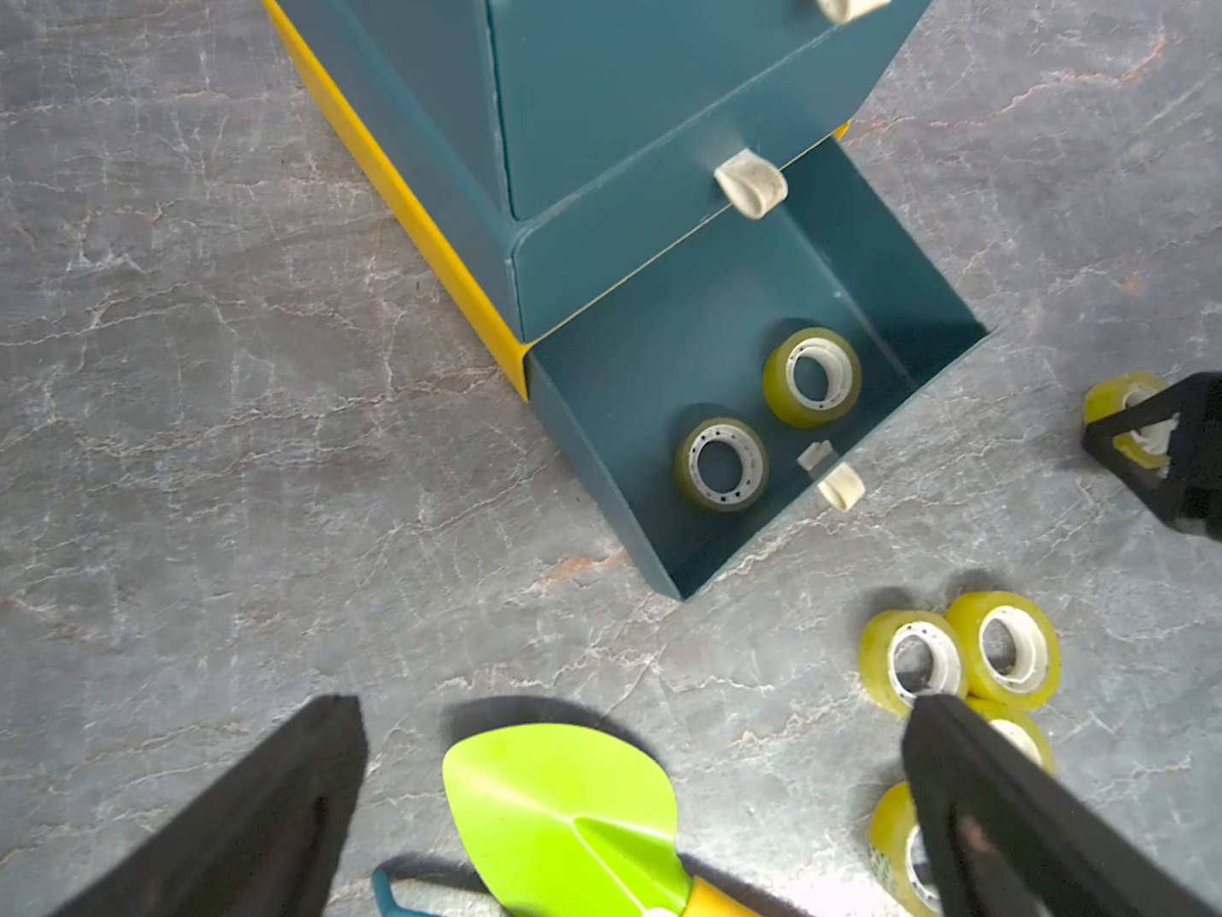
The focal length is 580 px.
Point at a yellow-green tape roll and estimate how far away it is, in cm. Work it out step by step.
Position in the image: (819, 346)
Edges: (772, 410), (853, 349)
Size in the image = √((853 − 772)² + (410 − 349)²) = 101 px
Actual size ≈ 5.2 cm
Depth = focal length × actual size / size in the image = 580 × 5.2 / 101 = 29.9 cm
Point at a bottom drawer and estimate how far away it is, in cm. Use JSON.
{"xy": [653, 360], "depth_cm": 30.2}
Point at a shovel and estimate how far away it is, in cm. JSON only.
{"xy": [562, 800], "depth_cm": 24.0}
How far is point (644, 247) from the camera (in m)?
0.208
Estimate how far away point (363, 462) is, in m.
0.273
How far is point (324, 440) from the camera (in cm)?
27.3
